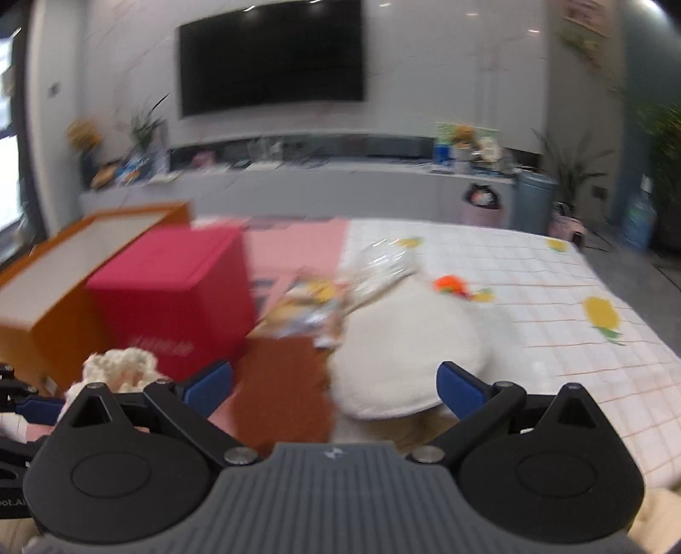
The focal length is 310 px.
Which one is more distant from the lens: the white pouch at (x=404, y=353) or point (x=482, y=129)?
point (x=482, y=129)
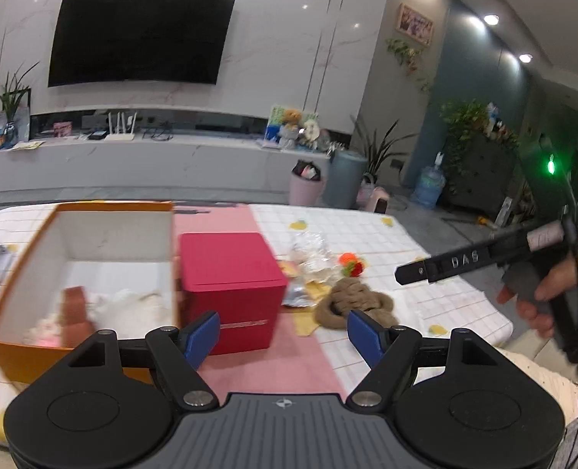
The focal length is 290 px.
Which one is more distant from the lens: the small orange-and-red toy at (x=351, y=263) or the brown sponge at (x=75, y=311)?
small orange-and-red toy
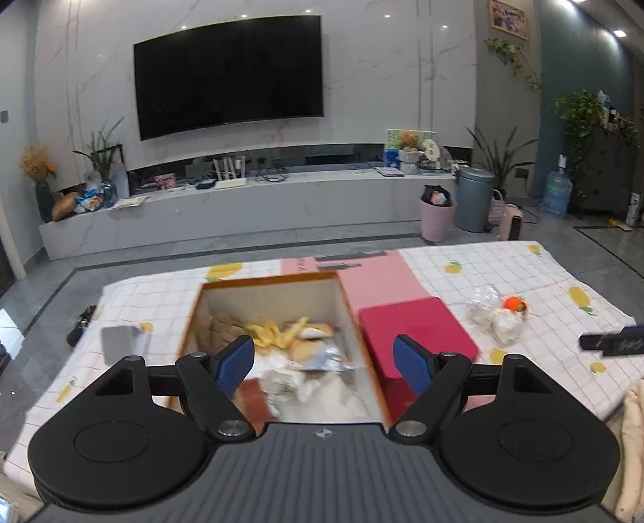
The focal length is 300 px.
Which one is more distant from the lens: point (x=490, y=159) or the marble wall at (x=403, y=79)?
point (x=490, y=159)
